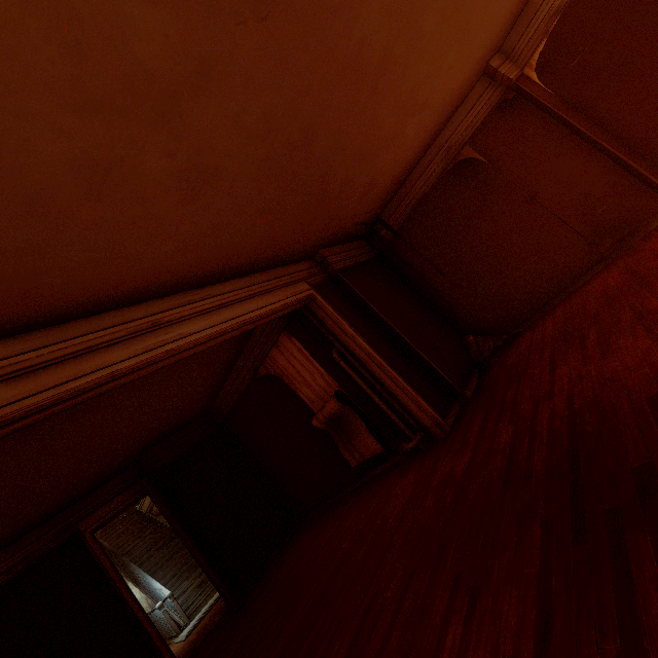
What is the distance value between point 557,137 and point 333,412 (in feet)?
20.4

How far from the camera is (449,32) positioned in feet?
13.8

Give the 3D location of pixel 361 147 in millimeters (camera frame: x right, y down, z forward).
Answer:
(465, -2607, 4727)

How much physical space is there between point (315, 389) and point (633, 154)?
664 cm

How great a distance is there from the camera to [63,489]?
19.8 feet

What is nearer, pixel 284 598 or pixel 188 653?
pixel 284 598

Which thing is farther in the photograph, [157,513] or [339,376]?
[157,513]

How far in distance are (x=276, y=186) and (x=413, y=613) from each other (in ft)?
14.2

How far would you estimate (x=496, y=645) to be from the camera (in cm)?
172

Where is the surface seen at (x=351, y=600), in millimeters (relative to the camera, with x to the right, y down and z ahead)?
(220, 2709, 3277)

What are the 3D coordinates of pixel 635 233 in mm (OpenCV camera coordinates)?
(5061, -1568, 5426)

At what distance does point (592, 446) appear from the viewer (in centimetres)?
235

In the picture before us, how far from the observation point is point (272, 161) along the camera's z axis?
11.9 feet

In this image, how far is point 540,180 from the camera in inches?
232

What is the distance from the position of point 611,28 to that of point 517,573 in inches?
276

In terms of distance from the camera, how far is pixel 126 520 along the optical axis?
14.2 meters

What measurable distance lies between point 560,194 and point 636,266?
6.53ft

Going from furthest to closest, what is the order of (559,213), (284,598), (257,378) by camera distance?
(257,378) > (559,213) > (284,598)

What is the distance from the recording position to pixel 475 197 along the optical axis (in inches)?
254

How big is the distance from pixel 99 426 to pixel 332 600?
4290 mm

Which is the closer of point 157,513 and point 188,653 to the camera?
point 188,653

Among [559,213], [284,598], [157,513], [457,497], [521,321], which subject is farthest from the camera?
[157,513]

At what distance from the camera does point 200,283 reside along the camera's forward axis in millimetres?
4352
